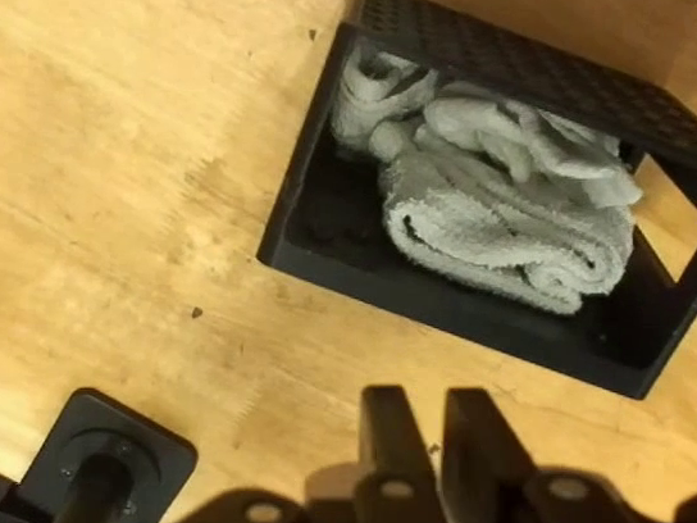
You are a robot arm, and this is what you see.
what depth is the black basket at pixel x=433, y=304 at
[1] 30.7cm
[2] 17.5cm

[1]

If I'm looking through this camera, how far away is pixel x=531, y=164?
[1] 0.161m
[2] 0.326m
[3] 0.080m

[2]

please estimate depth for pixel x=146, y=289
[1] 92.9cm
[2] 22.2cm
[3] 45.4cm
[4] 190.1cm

[3]

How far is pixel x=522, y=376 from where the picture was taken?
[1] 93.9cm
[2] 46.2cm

[2]

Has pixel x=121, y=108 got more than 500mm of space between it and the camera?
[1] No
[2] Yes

[1]

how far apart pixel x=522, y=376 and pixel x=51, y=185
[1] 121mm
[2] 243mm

[2]

